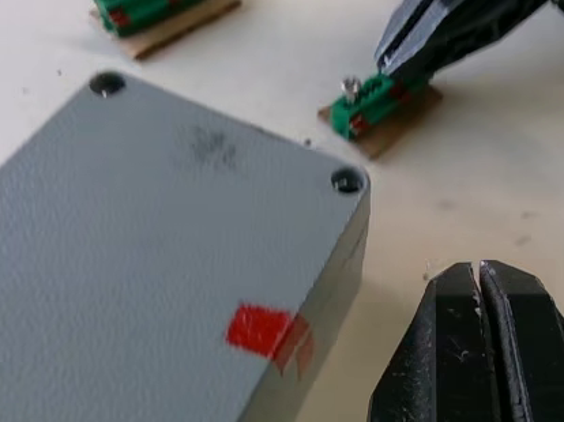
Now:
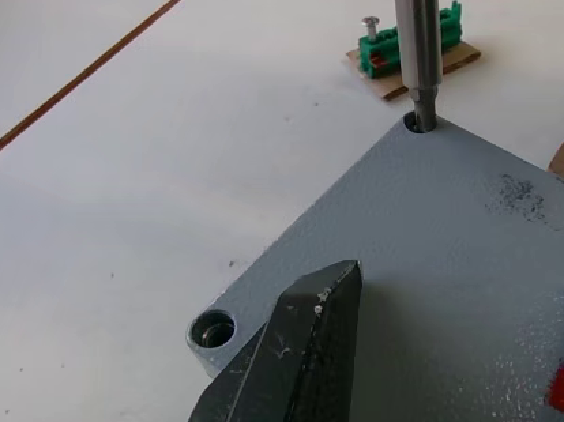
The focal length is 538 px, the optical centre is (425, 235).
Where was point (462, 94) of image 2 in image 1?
[224, 46]
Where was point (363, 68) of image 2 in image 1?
[107, 28]
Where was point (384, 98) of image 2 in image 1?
[136, 58]
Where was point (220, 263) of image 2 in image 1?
out of view
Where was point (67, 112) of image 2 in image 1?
out of view
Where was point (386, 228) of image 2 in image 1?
[62, 199]
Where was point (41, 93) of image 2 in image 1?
out of view
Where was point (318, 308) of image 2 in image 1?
on the gripper
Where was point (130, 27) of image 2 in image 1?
out of view
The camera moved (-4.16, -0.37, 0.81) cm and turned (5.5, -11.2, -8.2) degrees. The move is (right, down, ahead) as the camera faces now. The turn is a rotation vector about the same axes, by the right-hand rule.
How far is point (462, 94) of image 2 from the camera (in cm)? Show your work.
Match in image 1: (224, 46)
Lens distortion: small
With the camera's turn undone = (224, 46) rotated by (-5.5, 11.2, 8.2) degrees = (364, 92)
Disparity in x = 364 − 462 = -98 px
Pixels from centre = 364 − 425 = -61 px
Depth = (focal length × move right − pixels from centre × move ahead) / disparity = (538 × (-4.16) − (-61) × 0.81) / (-98) = (-2238.08 − (-49.41)) / (-98) = -2188.67 / (-98) = 22.3 cm
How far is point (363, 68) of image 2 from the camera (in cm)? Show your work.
Match in image 1: (107, 28)
Lens distortion: small
With the camera's turn undone = (107, 28) rotated by (-5.5, 11.2, 8.2) degrees = (268, 69)
Disparity in x = 268 − 363 = -95 px
Pixels from centre = 268 − 425 = -157 px
Depth = (focal length × move right − pixels from centre × move ahead) / disparity = (538 × (-4.16) − (-157) × 0.81) / (-95) = (-2238.08 − (-127.17)) / (-95) = -2110.91 / (-95) = 22.2 cm
